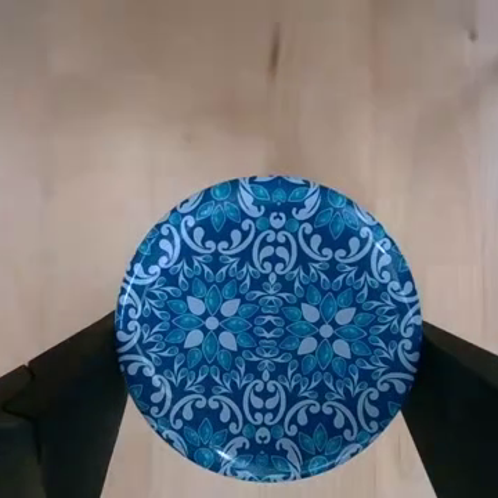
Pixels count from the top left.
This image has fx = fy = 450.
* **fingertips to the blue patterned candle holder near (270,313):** 23 mm
